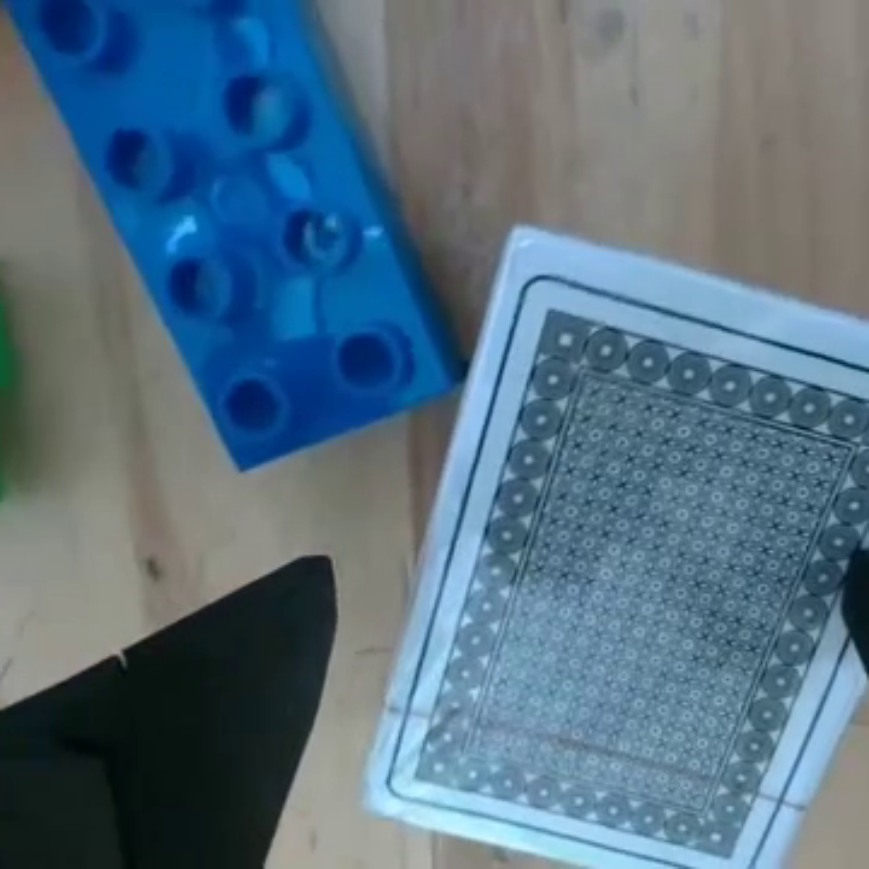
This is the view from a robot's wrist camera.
- If the image were displayed upside down on a monitor, which of the blue brick at pixel x=189, y=83 or the patterned card at pixel x=715, y=435 would a viewer see further down the screen?
(1) the blue brick (2) the patterned card
- (1) the blue brick
- In the camera's view, which way would the patterned card at pixel x=715, y=435 need to slide to line up with the blue brick at pixel x=189, y=83: right or left?
(1) left (2) right
- (1) left
- Put a dot at the midpoint of the blue brick at pixel x=189, y=83 and the patterned card at pixel x=715, y=435: is the patterned card at pixel x=715, y=435 to the dot's left or right?
(1) right (2) left
- (1) right
- If you read the image row by row starting at the top edge, which of the blue brick at pixel x=189, y=83 or the patterned card at pixel x=715, y=435 comes up first?
(1) the blue brick (2) the patterned card
- (1) the blue brick
